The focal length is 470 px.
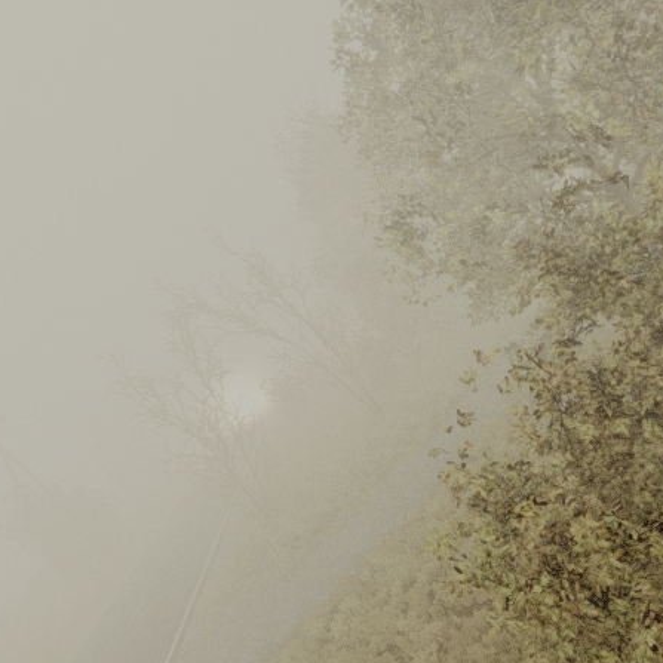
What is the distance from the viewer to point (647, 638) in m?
3.30

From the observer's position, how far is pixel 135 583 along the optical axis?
23.6m

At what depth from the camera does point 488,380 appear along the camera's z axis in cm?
1817

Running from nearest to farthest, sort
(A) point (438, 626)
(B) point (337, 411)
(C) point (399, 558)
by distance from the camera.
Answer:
(A) point (438, 626) < (C) point (399, 558) < (B) point (337, 411)

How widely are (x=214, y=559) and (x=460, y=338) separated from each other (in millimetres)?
15200

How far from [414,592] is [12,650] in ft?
99.5

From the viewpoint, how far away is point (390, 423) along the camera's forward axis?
19.6 m

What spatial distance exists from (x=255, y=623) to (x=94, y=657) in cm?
966

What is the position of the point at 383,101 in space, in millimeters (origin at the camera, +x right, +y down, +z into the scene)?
(1206, -5127, 10886)

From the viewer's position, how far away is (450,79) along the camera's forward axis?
8.51 metres

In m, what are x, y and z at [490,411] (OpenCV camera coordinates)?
(5.47, 2.78, 15.80)

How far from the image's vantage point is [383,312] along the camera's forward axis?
25292mm

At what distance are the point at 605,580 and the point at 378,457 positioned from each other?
14499 millimetres

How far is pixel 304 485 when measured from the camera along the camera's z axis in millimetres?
19713

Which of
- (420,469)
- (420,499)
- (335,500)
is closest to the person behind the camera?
(420,499)

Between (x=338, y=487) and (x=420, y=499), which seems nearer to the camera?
(x=420, y=499)

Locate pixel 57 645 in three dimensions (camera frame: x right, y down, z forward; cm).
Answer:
(-1354, 1568, 2373)

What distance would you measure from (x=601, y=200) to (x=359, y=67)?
219 inches

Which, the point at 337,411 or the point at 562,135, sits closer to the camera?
the point at 562,135

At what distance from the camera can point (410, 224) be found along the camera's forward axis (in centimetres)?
932

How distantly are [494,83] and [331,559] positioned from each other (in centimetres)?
1415

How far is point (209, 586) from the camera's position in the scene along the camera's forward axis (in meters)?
17.9

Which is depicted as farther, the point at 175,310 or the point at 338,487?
the point at 175,310
